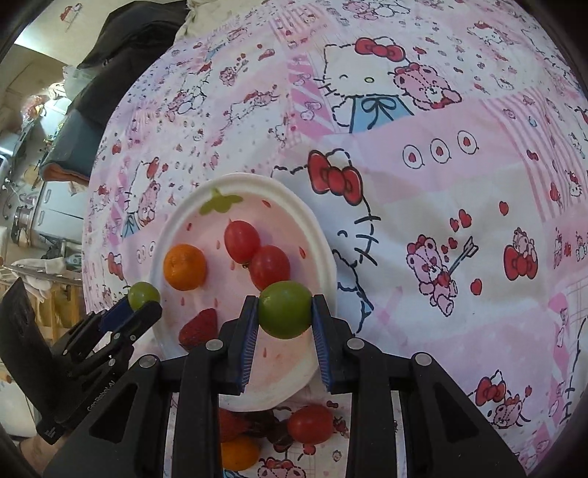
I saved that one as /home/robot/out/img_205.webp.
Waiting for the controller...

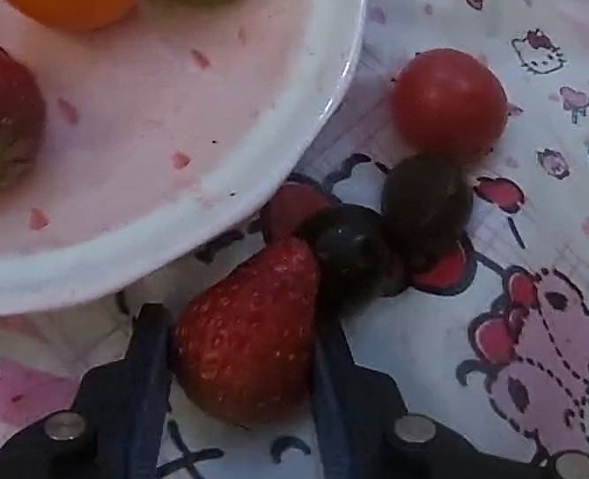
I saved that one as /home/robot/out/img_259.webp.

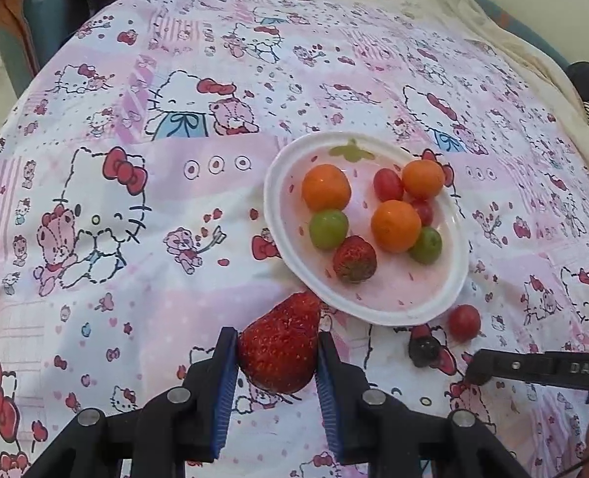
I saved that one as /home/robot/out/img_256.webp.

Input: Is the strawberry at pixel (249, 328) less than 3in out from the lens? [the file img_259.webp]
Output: no
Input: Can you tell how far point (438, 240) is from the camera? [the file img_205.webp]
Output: Maybe 5in.
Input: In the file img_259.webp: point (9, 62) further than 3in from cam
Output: yes
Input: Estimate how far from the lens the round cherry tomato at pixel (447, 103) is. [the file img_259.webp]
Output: About 5in from the camera.
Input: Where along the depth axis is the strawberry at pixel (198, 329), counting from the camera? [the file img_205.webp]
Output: Depth: 7in.
